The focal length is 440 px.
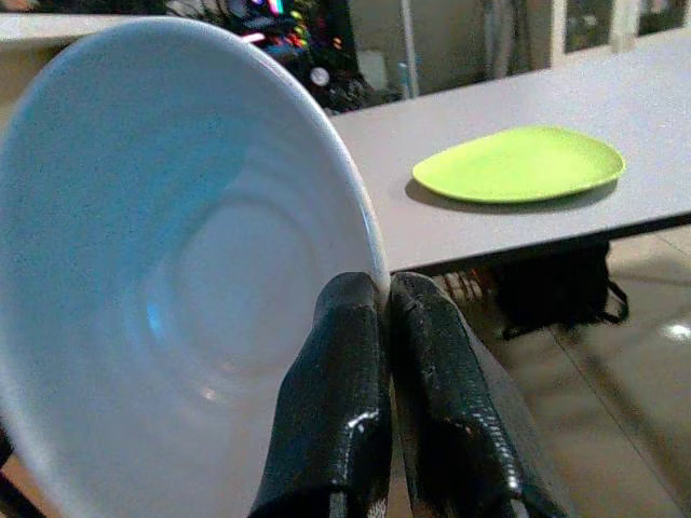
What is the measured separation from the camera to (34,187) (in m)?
0.14

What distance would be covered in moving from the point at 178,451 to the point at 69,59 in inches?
4.76

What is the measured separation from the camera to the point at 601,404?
3.262 feet

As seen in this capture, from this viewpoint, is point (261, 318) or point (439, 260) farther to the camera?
point (439, 260)

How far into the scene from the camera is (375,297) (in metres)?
0.09

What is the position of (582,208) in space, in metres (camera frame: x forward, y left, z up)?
(0.412, -0.219, 0.043)

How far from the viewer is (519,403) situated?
0.205 feet

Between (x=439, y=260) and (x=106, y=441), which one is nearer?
(x=106, y=441)

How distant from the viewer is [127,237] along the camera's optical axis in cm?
15.5

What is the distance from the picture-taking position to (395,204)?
0.51m

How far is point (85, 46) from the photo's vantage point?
0.11 metres

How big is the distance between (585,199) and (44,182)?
1.434 feet

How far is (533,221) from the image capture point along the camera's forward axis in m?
0.41

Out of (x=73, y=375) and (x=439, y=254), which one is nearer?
(x=73, y=375)

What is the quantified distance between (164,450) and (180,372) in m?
0.03

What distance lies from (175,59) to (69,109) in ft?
0.13

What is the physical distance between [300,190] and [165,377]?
8.4 centimetres

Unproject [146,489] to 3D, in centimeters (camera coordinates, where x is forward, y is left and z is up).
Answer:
(13.8, 6.3, -7.4)

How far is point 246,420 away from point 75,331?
0.07 m

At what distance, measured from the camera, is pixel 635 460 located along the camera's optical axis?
0.88 metres

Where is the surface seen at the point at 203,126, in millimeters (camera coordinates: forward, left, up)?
(133, 44, 39)
